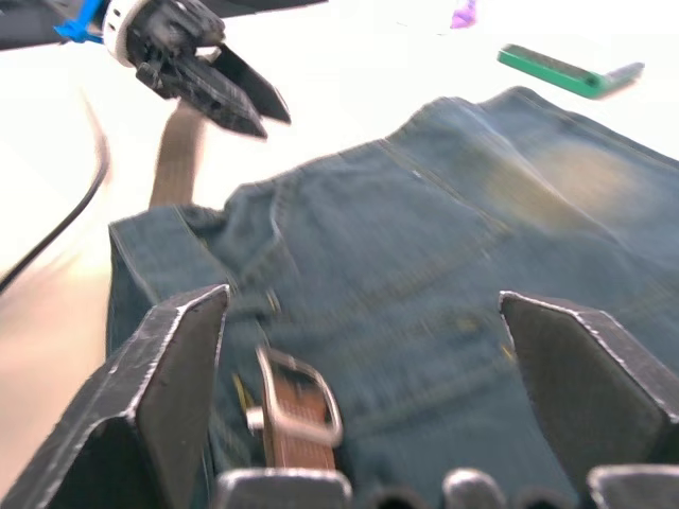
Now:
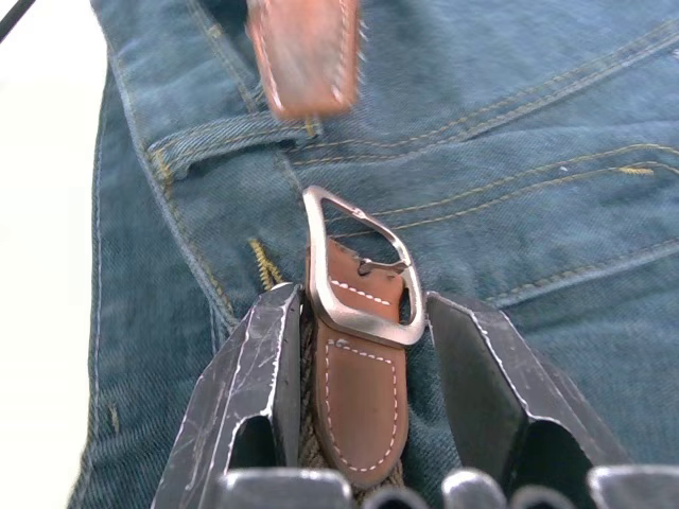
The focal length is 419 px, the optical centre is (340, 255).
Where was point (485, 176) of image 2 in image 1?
[378, 332]
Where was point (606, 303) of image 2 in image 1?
[454, 406]
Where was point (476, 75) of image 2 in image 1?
[369, 269]
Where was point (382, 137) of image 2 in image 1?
[313, 310]
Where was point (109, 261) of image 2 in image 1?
hidden
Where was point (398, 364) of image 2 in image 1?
[331, 449]
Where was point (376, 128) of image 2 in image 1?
[309, 305]
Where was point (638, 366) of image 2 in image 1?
[474, 442]
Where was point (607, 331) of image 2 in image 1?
[456, 423]
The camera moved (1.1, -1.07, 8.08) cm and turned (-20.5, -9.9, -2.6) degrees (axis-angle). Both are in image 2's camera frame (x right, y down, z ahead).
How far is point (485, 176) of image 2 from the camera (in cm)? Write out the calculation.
Match in image 1: (378, 332)
Lens distortion: small
Without the rotation = (378, 332) rotated by (20.5, 9.9, 2.6) degrees = (453, 184)
Shift in x = 453 − 485 = -32 px
Pixels from centre = 453 − 340 = 113 px
Depth = (focal length × move right − pixels from centre × move ahead) / shift = (419 × 1.1 − 113 × 8.08) / (-32) = (460.9 − 913.04) / (-32) = -452.14 / (-32) = 14.1 cm
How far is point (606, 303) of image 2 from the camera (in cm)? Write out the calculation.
Match in image 1: (454, 406)
Lens distortion: small
Without the rotation = (454, 406) rotated by (20.5, 9.9, 2.6) degrees = (523, 260)
Shift in x = 523 − 606 = -83 px
Pixels from centre = 523 − 340 = 183 px
Depth = (focal length × move right − pixels from centre × move ahead) / shift = (419 × 1.1 − 183 × 8.08) / (-83) = (460.9 − 1478.64) / (-83) = -1017.74 / (-83) = 12.3 cm
